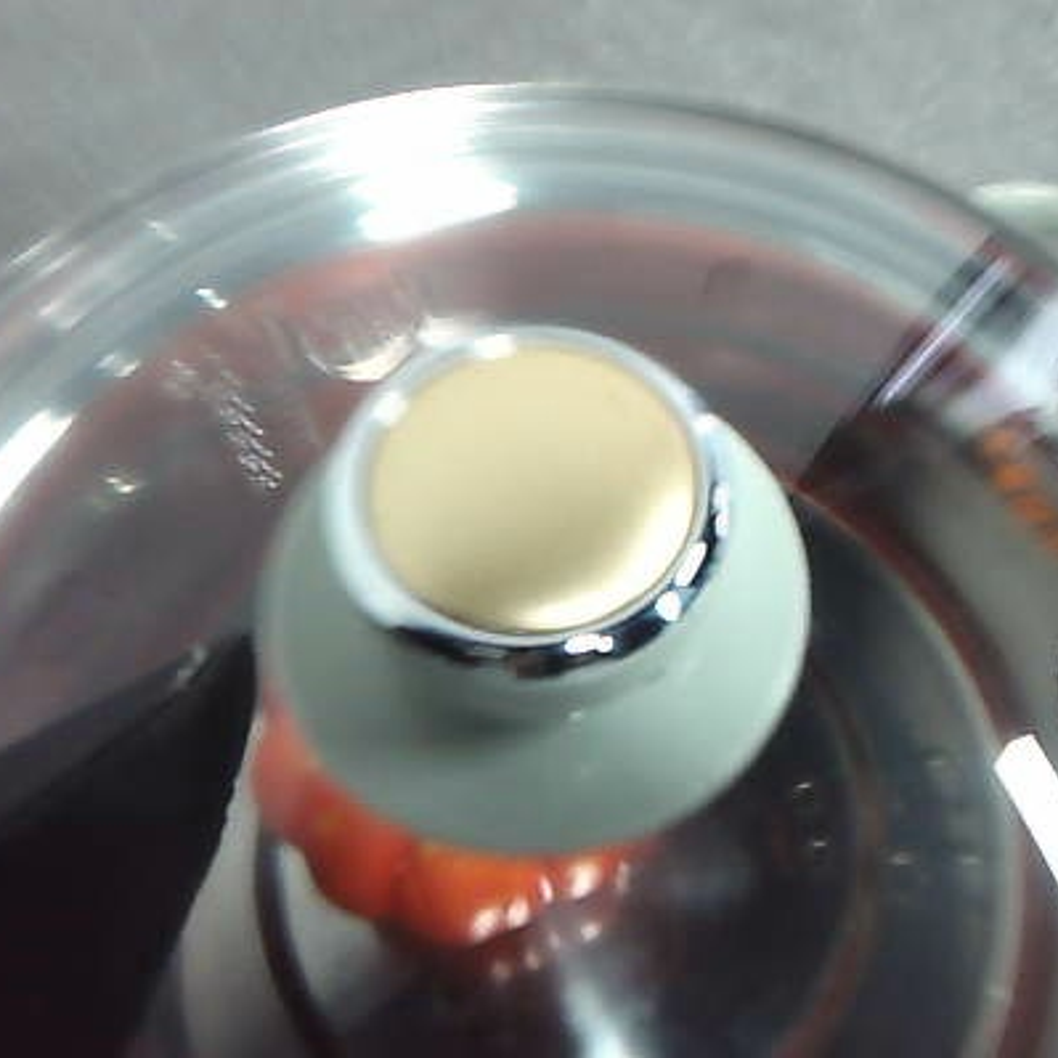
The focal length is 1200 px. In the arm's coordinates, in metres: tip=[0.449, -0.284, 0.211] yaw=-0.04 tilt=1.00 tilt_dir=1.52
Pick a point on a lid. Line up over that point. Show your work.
Lid: at (51, 502)
Going straight down, the gripper lands at: (661, 750)
Offset right in the picture ≈ -0.109 m
Offset up in the picture ≈ 0.061 m
Picture right, in the arm's axes = (cos(yaw), sin(yaw)) = (cos(-0.04), sin(-0.04)) = (0.999, -0.040)
Picture up, in the arm's axes = (-sin(yaw), cos(yaw)) = (0.040, 0.999)
Move = offset right · picture right + offset up · picture up = -0.109 · (0.999, -0.040) + 0.061 · (0.040, 0.999) = (-0.106, 0.065) m
New position = tip + move = (0.449, -0.284) + (-0.106, 0.065) = (0.343, -0.219) m
Distance to move = √((-0.106)² + 0.065²) = 0.124 m
Lined up already (within 0.02 m)? 0.124 ≥ 0.02, so no
